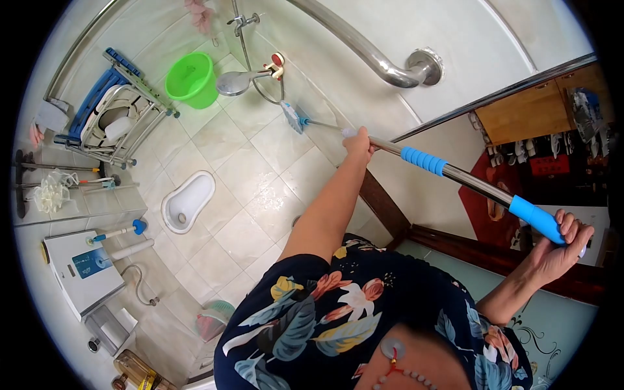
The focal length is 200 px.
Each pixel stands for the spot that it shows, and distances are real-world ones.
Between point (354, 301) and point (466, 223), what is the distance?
193.4 centimetres

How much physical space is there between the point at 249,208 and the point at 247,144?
0.420 metres

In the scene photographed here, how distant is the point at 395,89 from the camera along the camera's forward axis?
391 millimetres

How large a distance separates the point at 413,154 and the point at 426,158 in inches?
1.30

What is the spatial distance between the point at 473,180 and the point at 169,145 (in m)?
1.637

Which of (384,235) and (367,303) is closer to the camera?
(367,303)

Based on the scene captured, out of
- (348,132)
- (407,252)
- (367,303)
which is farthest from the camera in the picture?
(407,252)

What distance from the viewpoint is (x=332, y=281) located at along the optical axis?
0.597 ft

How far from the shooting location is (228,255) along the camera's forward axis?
47.41 inches

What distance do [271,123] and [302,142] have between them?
0.248 meters

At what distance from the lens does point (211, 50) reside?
1.121m

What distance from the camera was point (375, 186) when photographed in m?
1.313

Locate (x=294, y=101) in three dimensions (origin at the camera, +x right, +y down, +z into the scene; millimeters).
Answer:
(-134, -480, 1088)

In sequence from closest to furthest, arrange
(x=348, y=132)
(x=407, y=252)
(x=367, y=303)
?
(x=367, y=303), (x=348, y=132), (x=407, y=252)

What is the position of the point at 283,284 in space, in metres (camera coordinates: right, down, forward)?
(-0.034, 0.098, 0.179)

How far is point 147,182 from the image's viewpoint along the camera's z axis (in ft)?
3.624

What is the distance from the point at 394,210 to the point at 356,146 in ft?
3.179

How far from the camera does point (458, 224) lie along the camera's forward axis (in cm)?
146.7

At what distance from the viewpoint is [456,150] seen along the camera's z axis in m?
1.855

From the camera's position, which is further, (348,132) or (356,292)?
(348,132)

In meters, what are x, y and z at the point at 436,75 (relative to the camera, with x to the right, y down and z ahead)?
(0.204, -0.187, 0.262)

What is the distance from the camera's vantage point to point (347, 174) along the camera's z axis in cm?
40.1

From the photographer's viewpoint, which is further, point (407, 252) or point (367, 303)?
point (407, 252)
